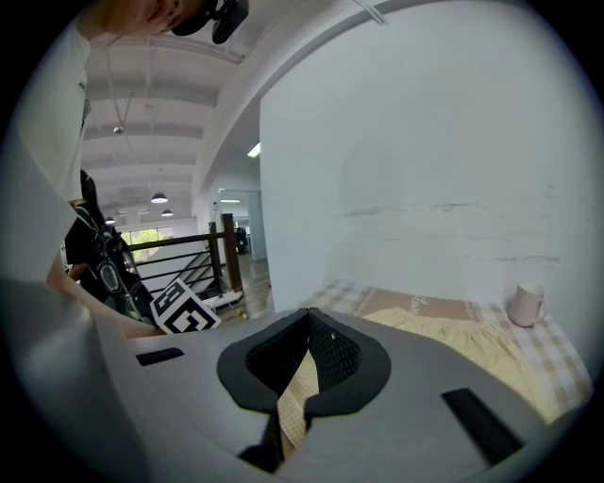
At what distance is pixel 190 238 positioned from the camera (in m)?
1.494

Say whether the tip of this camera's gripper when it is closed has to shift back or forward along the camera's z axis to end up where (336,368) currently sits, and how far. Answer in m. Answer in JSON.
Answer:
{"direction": "back", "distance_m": 0.039}

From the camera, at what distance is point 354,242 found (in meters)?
0.531

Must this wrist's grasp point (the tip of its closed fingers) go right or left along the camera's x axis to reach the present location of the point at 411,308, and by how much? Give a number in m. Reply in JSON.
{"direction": "right", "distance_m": 0.299}

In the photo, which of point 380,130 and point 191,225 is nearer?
point 380,130

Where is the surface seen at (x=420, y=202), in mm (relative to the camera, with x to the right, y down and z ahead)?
(340, -114, 357)

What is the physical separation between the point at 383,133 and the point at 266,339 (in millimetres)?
601

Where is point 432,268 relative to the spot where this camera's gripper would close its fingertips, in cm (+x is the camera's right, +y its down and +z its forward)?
(38.9, 3.3, 24.3)

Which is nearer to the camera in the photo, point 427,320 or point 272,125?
point 427,320

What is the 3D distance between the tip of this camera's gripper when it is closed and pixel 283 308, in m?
0.950

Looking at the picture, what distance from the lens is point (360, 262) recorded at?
1.711 ft

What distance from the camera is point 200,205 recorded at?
156.91 inches

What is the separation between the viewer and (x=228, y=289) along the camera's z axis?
6.445ft

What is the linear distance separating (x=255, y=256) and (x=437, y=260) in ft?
15.860

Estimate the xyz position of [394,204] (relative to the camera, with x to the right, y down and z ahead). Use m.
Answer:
(0.280, -0.117, 0.415)

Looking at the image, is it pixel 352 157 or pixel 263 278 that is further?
pixel 263 278

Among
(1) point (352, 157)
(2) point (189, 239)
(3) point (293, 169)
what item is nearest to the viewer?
(1) point (352, 157)

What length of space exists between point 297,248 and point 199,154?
4.432m

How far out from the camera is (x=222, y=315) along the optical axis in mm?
1558

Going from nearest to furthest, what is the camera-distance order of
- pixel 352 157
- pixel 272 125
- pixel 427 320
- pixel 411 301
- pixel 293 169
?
pixel 427 320
pixel 411 301
pixel 352 157
pixel 293 169
pixel 272 125

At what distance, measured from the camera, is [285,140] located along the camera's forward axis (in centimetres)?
72.5

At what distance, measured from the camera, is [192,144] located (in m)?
2.837

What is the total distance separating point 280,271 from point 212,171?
2442 millimetres

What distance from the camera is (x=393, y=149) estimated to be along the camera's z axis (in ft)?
1.254

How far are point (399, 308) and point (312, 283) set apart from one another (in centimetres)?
43.9

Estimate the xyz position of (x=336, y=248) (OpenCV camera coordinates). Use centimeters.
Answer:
(12.1, 3.5, 59.1)

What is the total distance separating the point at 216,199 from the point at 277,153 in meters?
3.881
